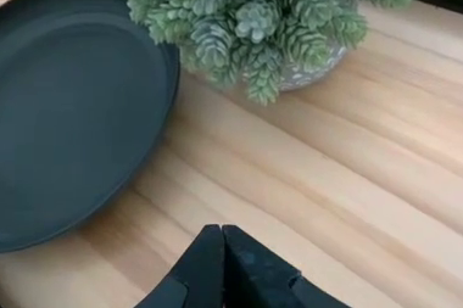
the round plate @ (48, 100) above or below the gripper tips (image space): above
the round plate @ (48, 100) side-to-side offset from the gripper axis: left 13.3 cm
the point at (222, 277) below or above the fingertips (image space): below
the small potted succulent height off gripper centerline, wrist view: up 6.3 cm
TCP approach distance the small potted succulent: 10.0 cm
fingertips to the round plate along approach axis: 24.8 cm
